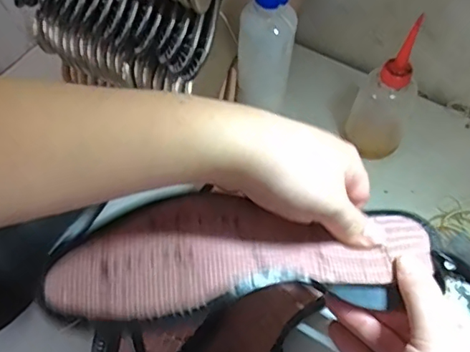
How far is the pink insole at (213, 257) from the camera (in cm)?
30.9
